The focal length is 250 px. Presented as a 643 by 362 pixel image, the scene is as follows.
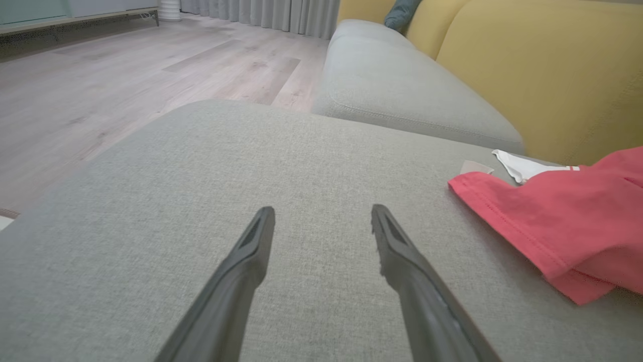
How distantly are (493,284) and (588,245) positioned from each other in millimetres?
73

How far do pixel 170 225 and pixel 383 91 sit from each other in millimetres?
587

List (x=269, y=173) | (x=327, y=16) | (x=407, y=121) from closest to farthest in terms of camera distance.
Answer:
(x=269, y=173) < (x=407, y=121) < (x=327, y=16)

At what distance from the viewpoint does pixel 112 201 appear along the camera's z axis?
0.695 ft

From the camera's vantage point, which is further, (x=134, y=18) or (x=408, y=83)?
(x=134, y=18)

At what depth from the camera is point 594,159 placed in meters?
0.537

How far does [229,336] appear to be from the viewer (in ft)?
0.199

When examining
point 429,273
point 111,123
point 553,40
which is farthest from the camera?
point 111,123

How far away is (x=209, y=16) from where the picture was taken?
322.7 centimetres

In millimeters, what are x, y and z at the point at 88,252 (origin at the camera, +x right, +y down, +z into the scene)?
(-173, 45, 174)

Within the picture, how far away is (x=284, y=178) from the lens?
0.846 feet

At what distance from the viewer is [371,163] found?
0.998 feet

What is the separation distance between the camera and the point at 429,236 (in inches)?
8.84

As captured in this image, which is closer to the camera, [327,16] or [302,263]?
[302,263]

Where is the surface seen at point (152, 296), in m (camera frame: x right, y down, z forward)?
(-0.111, 0.069, 0.158)

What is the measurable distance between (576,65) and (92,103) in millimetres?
1708

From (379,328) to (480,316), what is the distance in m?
0.080

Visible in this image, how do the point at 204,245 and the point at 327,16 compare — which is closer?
the point at 204,245

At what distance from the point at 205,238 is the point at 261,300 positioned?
0.229ft

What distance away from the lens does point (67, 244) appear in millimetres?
177

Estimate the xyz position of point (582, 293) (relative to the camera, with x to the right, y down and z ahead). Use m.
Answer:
(0.214, 0.084, 0.188)

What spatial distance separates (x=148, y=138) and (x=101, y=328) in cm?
23.3

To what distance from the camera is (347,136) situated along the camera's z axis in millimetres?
362
